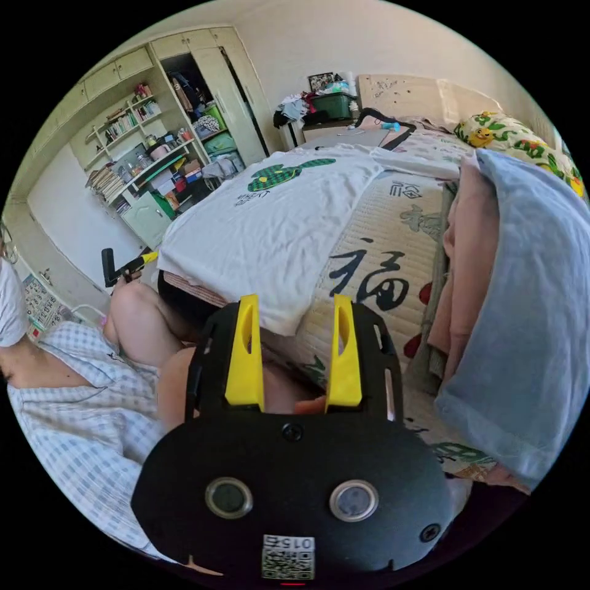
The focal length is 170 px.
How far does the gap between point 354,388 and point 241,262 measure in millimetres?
244

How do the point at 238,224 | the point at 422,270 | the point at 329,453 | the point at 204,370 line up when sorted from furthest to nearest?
1. the point at 238,224
2. the point at 422,270
3. the point at 204,370
4. the point at 329,453

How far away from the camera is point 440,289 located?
14.5 centimetres

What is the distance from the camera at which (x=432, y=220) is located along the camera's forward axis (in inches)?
8.24

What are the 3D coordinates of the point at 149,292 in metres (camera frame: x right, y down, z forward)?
(-0.390, -0.016, 0.364)

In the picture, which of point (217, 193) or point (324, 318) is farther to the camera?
point (217, 193)

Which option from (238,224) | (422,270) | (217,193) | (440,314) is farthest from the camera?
(217,193)

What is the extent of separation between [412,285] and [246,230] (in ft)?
0.928

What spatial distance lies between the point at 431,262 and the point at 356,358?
0.191 m

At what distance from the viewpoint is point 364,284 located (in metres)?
0.188

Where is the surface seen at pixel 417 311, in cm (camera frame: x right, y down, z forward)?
(12.5, 1.3, 15.2)

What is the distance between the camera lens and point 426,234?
201mm

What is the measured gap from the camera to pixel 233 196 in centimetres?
43.7

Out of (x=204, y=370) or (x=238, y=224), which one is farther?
(x=238, y=224)

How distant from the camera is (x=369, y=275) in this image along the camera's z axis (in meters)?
0.191

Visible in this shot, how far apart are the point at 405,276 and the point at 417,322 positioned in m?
0.057

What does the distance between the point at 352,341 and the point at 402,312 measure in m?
0.115

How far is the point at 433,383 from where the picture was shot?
119mm

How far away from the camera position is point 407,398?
14.3cm

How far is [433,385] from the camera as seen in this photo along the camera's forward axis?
11.8cm

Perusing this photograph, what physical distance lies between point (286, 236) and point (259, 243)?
0.148ft

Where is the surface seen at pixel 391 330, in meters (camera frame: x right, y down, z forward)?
(0.098, 0.033, 0.159)

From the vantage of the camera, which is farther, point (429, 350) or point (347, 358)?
point (429, 350)
